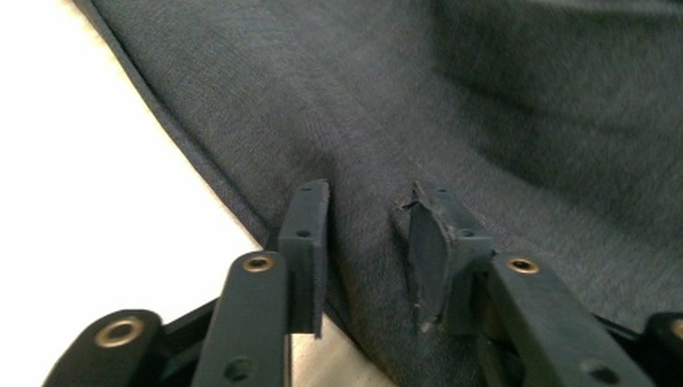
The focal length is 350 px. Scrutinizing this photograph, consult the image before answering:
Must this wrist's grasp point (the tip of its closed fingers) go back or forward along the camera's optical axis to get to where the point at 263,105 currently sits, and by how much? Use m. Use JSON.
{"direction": "forward", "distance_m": 0.030}

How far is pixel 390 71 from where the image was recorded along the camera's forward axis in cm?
18.5

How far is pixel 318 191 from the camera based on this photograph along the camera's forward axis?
0.324 ft

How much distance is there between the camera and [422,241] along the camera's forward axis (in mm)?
92

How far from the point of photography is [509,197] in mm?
156

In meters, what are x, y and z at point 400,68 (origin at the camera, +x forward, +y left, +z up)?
(0.187, -0.031, 0.067)

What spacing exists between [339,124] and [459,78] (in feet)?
0.258

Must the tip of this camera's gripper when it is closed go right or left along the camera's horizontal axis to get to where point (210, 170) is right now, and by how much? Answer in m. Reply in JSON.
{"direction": "left", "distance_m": 0.062}

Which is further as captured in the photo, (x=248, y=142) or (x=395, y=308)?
(x=248, y=142)

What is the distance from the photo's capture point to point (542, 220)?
14.8 cm

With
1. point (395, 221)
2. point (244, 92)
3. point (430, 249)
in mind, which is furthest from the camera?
point (244, 92)

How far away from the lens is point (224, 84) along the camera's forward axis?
15.1 cm

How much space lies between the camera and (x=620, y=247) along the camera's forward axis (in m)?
0.135

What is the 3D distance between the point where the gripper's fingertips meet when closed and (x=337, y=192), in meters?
0.016

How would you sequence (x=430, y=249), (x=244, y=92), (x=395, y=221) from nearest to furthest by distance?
(x=430, y=249) → (x=395, y=221) → (x=244, y=92)

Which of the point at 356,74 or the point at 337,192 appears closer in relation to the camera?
the point at 337,192

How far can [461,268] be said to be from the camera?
7.7 centimetres

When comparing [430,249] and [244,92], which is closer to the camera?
[430,249]

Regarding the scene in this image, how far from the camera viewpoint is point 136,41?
0.168 meters

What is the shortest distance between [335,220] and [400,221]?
0.87 inches

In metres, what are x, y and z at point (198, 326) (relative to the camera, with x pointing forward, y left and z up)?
(0.063, 0.026, -0.024)

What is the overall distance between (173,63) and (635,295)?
0.207m

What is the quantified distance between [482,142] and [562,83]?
0.042 m

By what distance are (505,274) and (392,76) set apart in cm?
14.0

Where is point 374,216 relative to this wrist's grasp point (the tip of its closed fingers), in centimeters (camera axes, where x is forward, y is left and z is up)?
(0.4, -0.1, 0.0)

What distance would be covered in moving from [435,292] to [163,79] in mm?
151

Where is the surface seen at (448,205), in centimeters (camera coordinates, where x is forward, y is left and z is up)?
(9.0, -2.8, -0.3)
